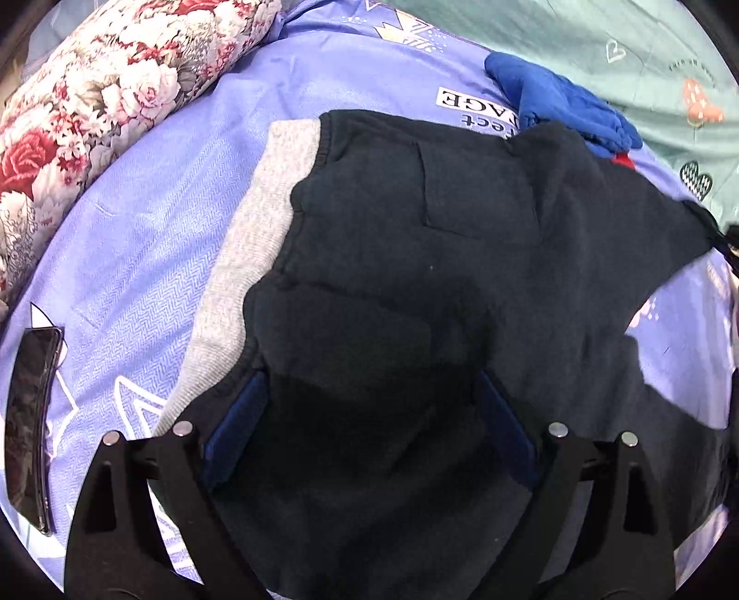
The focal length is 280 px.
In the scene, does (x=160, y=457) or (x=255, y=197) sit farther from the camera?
(x=255, y=197)

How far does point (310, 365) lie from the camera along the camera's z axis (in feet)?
0.358

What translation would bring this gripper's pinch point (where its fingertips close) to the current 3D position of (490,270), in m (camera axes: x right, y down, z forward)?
(0.063, -0.047, 0.005)

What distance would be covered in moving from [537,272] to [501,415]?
0.294 ft

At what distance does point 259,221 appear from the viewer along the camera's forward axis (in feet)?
0.446

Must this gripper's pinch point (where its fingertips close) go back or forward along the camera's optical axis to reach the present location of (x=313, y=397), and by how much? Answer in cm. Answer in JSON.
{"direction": "back", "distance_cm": 2.4}

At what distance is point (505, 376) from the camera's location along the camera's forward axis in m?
0.114

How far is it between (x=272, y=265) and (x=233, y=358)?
4.8cm

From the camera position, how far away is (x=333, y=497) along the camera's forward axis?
0.301 ft

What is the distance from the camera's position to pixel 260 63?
10.15 inches

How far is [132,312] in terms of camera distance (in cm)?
12.1

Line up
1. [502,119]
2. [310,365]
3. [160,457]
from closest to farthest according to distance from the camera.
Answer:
[160,457] → [310,365] → [502,119]

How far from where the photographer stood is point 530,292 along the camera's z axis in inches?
5.21

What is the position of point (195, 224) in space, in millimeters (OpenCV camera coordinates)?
(-111, -45, 153)

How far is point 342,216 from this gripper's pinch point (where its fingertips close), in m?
0.076

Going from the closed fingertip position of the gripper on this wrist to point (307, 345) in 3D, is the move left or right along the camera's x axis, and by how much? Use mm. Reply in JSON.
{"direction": "left", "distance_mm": 24}

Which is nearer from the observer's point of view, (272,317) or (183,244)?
(272,317)

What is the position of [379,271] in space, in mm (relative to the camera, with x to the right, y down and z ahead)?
(5, -11, 129)

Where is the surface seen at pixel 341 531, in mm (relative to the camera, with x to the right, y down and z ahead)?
(-11, 96, 85)

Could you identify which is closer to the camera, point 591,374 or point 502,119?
point 591,374

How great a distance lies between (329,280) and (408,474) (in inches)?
3.58

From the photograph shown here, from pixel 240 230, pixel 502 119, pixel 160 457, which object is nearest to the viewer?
pixel 160 457

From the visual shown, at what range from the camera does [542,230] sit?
5.94 inches

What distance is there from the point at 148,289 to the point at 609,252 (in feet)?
0.972

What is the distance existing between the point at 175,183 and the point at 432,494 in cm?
24.8

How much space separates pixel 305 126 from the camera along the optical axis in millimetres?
160

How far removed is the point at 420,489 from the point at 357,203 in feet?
0.455
